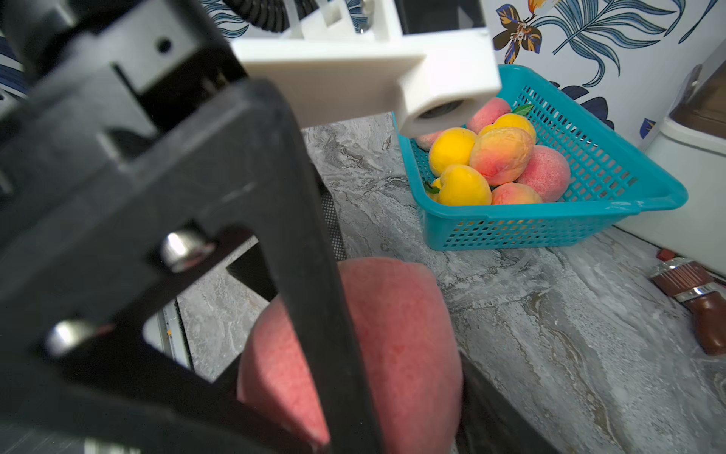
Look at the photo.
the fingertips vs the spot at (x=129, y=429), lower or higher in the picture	higher
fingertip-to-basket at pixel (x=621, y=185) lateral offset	305mm to the right
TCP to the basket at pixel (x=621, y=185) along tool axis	215mm
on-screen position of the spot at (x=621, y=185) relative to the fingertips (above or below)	above
